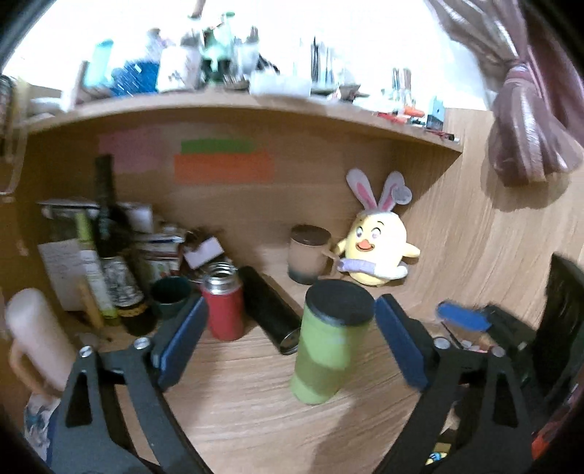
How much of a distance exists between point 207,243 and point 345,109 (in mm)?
330

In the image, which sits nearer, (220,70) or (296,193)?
(220,70)

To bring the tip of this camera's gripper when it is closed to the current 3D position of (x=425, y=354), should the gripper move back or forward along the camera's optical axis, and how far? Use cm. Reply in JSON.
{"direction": "back", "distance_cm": 6.7}

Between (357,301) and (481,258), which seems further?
(481,258)

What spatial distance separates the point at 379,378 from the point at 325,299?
223mm

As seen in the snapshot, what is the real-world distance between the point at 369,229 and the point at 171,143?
0.462 metres

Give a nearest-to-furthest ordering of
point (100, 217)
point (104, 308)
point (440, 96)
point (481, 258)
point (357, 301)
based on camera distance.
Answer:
point (357, 301)
point (100, 217)
point (104, 308)
point (481, 258)
point (440, 96)

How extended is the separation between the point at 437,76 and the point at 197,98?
0.575 m

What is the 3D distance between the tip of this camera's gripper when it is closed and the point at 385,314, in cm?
5.6

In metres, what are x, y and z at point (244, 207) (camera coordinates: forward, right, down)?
(0.479, -0.103, -0.063)

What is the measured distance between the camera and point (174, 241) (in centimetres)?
35.2

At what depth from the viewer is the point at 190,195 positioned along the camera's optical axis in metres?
0.427

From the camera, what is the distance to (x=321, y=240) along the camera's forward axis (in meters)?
0.478

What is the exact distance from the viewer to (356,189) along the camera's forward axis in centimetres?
52.3

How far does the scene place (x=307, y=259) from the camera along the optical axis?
478mm

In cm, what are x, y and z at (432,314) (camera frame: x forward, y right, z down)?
(42.4, 32.5, 18.1)

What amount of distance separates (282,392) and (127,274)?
27.9cm

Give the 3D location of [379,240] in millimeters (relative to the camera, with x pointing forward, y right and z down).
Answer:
(468, 192, 9)

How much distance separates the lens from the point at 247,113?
0.874 feet

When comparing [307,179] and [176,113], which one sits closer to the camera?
[176,113]

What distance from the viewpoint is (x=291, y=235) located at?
0.489 metres

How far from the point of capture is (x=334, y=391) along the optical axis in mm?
233

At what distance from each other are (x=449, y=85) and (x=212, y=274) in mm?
653

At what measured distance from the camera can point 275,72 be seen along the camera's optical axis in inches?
11.80

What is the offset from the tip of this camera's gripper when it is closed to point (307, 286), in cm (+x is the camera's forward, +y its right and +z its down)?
(37.8, 3.5, 8.1)

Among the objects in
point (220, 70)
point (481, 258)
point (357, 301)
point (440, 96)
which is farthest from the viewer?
point (440, 96)

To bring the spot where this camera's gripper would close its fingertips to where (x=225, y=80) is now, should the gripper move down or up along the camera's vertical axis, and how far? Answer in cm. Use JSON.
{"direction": "up", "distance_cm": 23.3}
